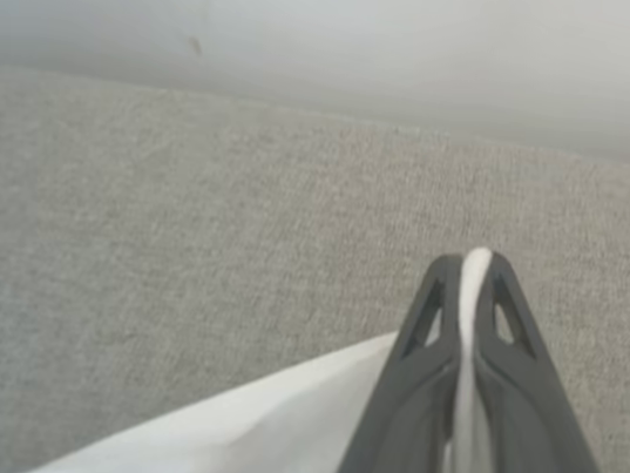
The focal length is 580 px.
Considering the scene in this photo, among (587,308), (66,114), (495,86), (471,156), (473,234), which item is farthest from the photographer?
(495,86)

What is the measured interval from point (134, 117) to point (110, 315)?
0.250 ft

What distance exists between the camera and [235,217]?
166mm

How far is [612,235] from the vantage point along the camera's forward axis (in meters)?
0.15

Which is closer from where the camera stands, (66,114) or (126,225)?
(126,225)

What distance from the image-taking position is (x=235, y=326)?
142 millimetres

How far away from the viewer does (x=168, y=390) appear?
0.14 m

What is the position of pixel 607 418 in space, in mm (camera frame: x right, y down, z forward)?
(62, 40, 113)

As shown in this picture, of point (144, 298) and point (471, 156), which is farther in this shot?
point (471, 156)

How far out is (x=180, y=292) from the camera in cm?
15.1

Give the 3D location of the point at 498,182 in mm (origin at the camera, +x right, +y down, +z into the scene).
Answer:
(53, -16, 166)

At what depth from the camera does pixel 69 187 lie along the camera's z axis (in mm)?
181

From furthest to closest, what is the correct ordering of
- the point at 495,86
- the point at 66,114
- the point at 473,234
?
the point at 495,86 → the point at 66,114 → the point at 473,234

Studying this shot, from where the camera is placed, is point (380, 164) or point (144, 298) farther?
point (380, 164)

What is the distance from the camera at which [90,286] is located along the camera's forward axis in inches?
6.12

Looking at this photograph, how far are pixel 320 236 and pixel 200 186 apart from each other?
0.04 m

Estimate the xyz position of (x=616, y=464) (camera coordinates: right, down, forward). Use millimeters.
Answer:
(61, 48, 107)

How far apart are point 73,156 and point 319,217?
75 millimetres

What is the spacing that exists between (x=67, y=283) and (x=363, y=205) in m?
0.07

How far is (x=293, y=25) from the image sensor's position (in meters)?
0.34

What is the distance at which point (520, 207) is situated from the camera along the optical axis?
0.518ft

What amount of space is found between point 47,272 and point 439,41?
241mm
